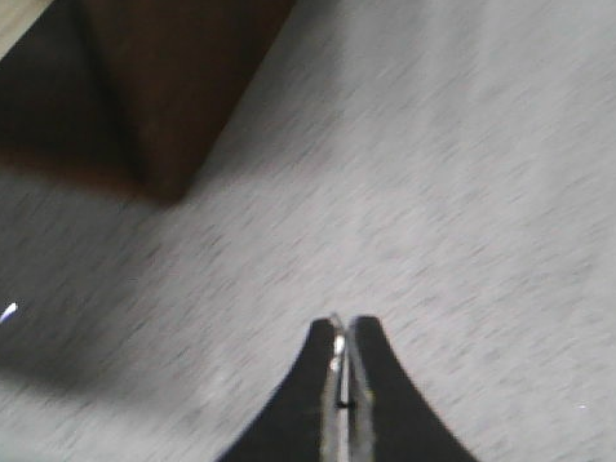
How far off is the surface at 119,336 from whoever took this picture?
(A) 26.5 centimeters
(B) 4.6 centimeters
(C) 8.2 centimeters
(D) 14.7 centimeters
A
Work out which of the surface at 384,18 and the surface at 571,181 is closer to the camera.
(A) the surface at 384,18
(B) the surface at 571,181
B
Need depth of the surface at 390,329 from the camera.
(A) 108.2 centimeters
(B) 25.7 centimeters
(C) 52.8 centimeters
(D) 12.5 centimeters
B
Give me the range from the camera to the surface at 559,195.
(A) 29.0 centimeters
(B) 4.6 centimeters
(C) 15.7 centimeters
(D) 8.5 centimeters
A
I want to know how far the surface at 390,329 is from the surface at 546,413.
(A) 6.5 centimeters
(B) 3.9 centimeters
A
Is the surface at 546,413 more remote from the camera than the surface at 162,140?
(A) No
(B) Yes
A
how far between the surface at 571,181 and the surface at 119,336
(A) 10.3 centimeters
(B) 4.9 centimeters
(C) 21.4 centimeters
C
